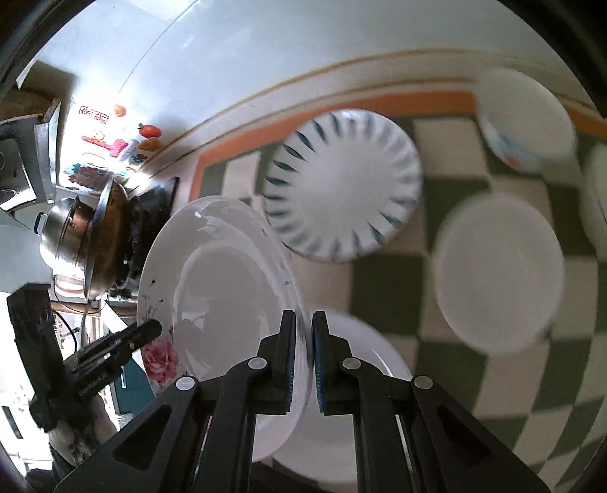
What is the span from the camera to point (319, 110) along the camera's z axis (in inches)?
11.25

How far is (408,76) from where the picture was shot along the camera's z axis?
21.2 cm

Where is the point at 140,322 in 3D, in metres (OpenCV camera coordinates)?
(-0.175, 0.067, 0.198)

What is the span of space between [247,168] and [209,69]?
175mm

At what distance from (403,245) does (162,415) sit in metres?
0.22

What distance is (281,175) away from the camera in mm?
276

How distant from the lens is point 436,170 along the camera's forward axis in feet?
0.66

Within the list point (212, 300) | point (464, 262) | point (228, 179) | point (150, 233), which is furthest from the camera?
point (150, 233)

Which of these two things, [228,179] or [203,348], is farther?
[228,179]

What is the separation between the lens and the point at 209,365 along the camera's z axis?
0.18 metres

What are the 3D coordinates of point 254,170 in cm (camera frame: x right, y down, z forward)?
(-7.6, -13.2, 32.7)

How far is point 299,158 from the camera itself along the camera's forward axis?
277 millimetres

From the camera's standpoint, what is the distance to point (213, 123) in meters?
0.36

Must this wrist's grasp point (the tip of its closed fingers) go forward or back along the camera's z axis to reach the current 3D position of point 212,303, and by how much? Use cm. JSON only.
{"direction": "forward", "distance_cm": 5.3}

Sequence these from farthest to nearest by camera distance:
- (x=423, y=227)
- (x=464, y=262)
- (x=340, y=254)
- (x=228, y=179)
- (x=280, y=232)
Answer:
(x=228, y=179)
(x=280, y=232)
(x=340, y=254)
(x=423, y=227)
(x=464, y=262)

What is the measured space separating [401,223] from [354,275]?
0.07m

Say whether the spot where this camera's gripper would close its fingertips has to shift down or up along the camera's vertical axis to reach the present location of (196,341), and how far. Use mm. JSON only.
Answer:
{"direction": "down", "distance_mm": 40}

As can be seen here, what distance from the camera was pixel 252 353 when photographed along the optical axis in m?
0.16

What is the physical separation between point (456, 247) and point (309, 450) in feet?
0.81

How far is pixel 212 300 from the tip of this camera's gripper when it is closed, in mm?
94

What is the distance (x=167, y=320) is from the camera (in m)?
0.21

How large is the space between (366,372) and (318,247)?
0.601ft

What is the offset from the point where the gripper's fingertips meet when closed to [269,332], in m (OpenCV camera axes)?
(-0.025, 0.013, 0.024)

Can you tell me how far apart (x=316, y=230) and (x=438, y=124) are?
19.1 cm

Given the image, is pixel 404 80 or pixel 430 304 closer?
pixel 430 304

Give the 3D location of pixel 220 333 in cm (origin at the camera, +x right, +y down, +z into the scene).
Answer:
(-6.9, 6.0, 17.6)

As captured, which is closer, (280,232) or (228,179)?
(280,232)
